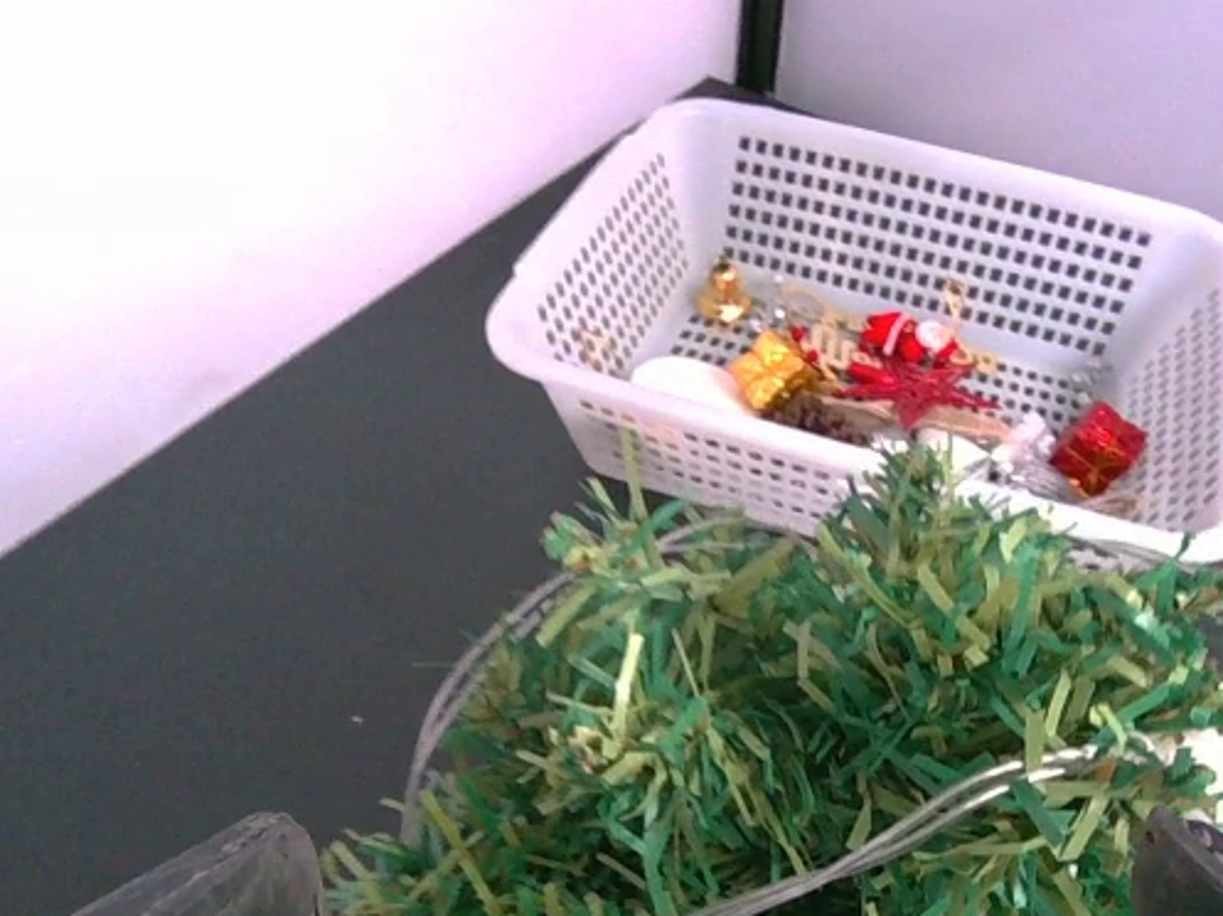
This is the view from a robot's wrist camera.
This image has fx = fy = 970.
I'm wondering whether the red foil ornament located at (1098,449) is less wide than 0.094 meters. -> yes
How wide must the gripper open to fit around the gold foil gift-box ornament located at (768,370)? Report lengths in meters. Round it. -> 0.03 meters
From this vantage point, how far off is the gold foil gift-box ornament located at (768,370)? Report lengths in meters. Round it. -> 0.51 meters
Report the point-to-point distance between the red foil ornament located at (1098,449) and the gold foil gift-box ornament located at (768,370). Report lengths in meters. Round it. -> 0.18 meters
